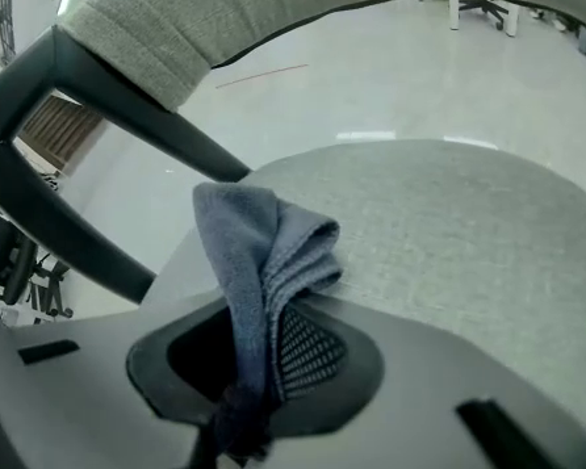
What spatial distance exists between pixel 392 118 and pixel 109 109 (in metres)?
0.95

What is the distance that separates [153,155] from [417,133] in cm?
168.5

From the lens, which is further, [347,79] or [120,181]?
[120,181]

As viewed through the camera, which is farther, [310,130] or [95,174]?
[95,174]

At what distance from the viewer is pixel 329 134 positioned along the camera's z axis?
81.5cm

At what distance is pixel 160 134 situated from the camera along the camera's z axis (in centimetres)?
12.1

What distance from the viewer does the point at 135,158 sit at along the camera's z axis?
1.28 meters

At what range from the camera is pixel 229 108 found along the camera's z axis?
1.13m

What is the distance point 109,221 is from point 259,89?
1.43 meters

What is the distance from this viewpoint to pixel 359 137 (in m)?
0.76

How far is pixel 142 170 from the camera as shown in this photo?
1.16 m

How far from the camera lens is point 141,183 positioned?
110.5 centimetres

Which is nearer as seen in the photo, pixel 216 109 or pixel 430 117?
pixel 430 117

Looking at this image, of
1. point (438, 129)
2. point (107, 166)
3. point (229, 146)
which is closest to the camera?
point (438, 129)

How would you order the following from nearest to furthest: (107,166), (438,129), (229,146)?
(438,129) < (229,146) < (107,166)

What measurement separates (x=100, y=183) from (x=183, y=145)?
224.8 centimetres

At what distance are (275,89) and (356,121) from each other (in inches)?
24.94

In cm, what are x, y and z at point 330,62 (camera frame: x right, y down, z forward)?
(29.0, -108.7, 98.2)

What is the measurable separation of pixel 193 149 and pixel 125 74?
0.279ft

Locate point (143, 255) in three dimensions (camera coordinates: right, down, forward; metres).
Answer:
(-0.735, 0.137, 0.831)

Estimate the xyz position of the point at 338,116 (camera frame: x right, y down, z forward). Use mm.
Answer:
(232, -545, 824)

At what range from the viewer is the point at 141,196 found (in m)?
1.03

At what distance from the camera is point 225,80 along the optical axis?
136.7 cm
